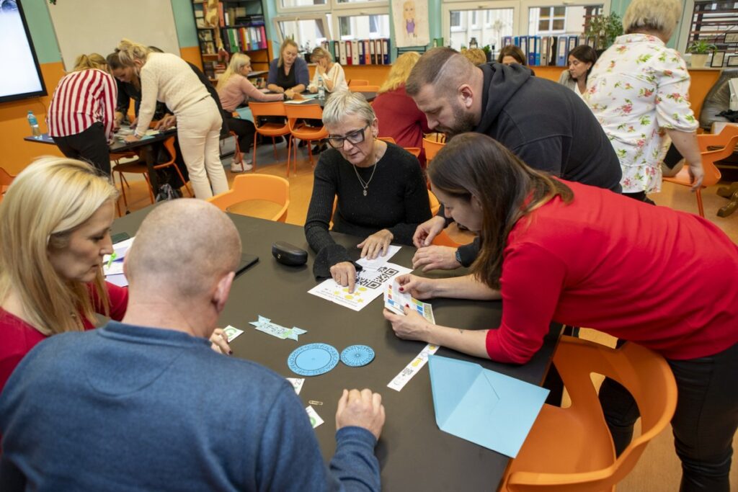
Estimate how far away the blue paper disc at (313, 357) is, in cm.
131.0
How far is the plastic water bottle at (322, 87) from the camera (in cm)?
601.2
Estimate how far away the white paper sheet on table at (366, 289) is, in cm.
166.0
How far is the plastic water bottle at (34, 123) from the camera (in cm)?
494.9
